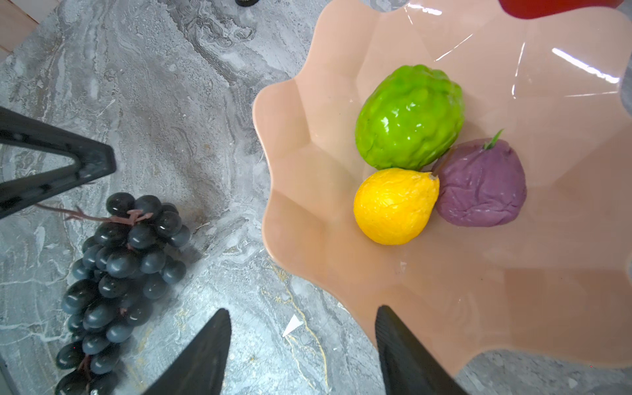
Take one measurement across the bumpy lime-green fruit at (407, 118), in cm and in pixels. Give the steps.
Real size ≈ 6.2 cm
Edges: (374, 90), (445, 151)
Apparent size = √((445 - 374)² + (151 - 90)²) = 94 px
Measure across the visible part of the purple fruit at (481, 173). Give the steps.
Real size ≈ 5.3 cm
Edges: (480, 226), (482, 139)
Apparent size = √((482 - 480)² + (226 - 139)²) = 87 px
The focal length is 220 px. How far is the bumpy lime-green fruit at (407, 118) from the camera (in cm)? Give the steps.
Depth = focal length × real size / apparent size = 220 × 6.2 / 94 = 14.5 cm
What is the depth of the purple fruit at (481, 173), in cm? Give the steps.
Depth = focal length × real size / apparent size = 220 × 5.3 / 87 = 13.4 cm
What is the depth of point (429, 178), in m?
0.131
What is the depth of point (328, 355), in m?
0.176
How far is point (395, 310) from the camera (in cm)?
13.5
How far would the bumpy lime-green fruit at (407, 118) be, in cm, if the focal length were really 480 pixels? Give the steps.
Depth = focal length × real size / apparent size = 480 × 6.2 / 94 = 31.7 cm
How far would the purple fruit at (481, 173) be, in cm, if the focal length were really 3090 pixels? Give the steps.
Depth = focal length × real size / apparent size = 3090 × 5.3 / 87 = 188.2 cm
